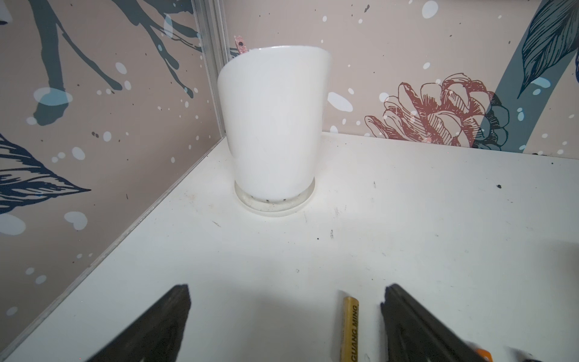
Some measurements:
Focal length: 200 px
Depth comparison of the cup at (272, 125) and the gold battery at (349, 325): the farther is the cup.
